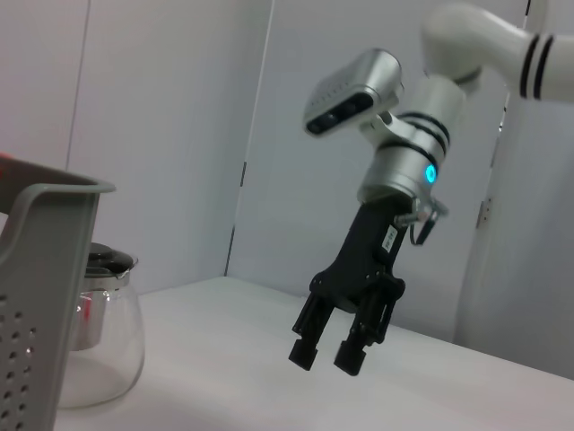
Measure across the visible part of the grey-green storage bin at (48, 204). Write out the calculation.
True size: about 13.8 cm
Edges: (57, 171), (57, 405)
Size in the image = 405 - 171 = 234 px
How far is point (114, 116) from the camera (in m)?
0.656
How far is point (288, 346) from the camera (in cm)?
68.4
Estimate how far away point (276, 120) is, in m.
0.957
